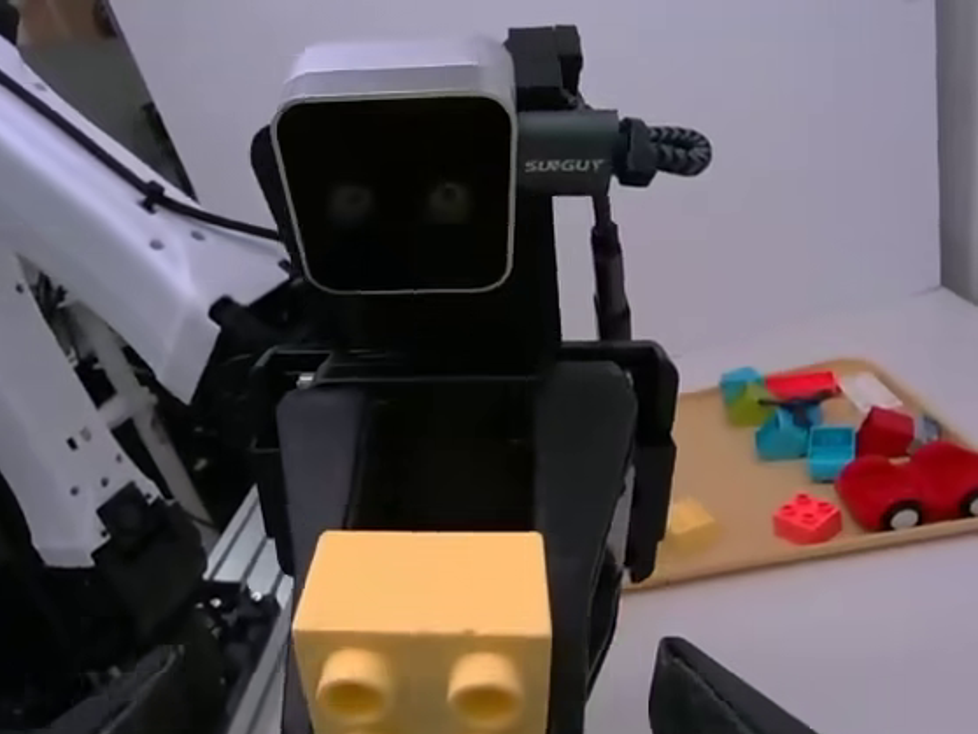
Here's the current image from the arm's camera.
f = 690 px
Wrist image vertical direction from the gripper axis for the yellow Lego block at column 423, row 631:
up
